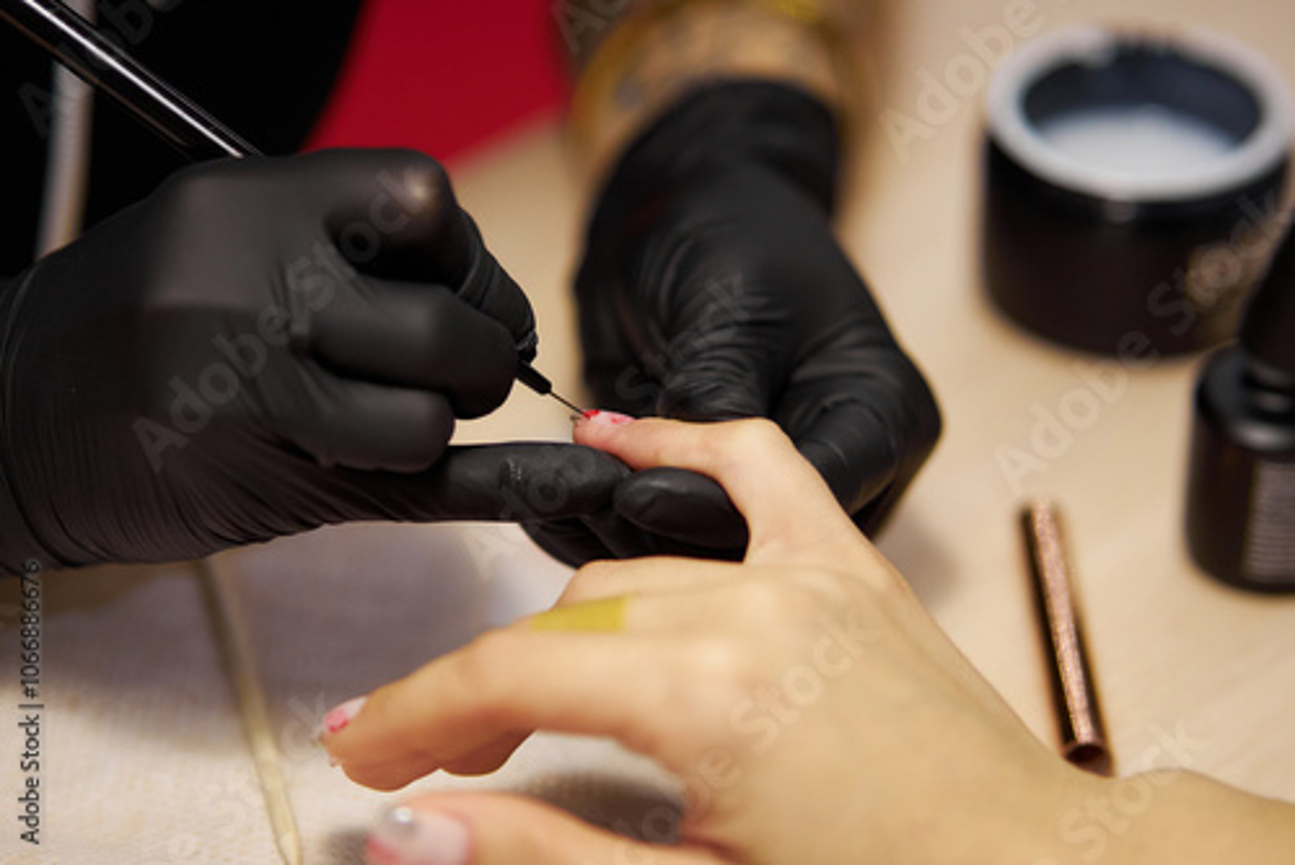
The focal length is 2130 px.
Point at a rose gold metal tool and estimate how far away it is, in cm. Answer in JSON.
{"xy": [1063, 640], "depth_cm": 61.9}
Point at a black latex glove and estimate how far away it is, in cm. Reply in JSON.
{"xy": [739, 322], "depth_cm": 64.0}
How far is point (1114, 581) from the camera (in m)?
0.65
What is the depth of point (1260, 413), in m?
0.62
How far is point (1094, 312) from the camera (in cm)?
71.6
